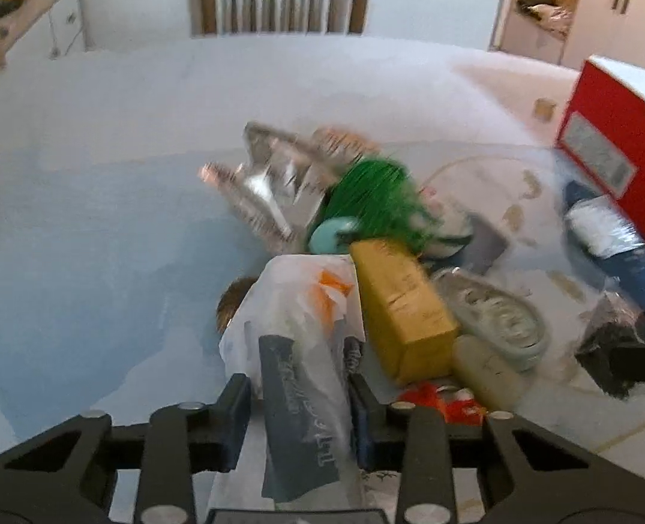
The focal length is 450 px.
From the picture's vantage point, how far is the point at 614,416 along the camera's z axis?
222 millimetres

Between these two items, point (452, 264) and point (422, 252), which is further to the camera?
point (452, 264)

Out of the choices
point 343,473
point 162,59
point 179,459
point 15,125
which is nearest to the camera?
point 179,459

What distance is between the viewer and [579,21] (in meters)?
2.103

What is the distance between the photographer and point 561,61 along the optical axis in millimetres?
2365

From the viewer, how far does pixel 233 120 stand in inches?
15.70

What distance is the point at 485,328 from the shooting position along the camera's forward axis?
9.48 inches

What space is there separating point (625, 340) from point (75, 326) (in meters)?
0.293

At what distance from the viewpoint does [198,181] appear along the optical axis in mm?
331

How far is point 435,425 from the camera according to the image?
9.2 cm

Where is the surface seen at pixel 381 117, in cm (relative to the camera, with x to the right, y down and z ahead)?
(6.0, -14.4, 43.0)

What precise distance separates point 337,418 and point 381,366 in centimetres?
11.5

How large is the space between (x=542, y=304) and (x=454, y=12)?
134.3cm

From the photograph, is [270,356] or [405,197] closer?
[270,356]

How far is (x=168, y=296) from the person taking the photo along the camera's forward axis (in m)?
0.253

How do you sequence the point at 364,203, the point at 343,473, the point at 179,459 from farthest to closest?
the point at 364,203
the point at 343,473
the point at 179,459

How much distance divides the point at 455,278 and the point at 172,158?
0.789 feet

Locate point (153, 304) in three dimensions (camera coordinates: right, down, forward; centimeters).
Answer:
(-9.8, 2.5, 24.9)

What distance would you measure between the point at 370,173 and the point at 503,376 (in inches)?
5.91

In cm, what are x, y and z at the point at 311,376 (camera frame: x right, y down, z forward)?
(-0.3, 3.3, 12.6)

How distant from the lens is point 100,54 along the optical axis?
0.512 metres

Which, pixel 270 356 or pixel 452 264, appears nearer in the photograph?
pixel 270 356

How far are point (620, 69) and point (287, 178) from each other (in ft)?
1.393
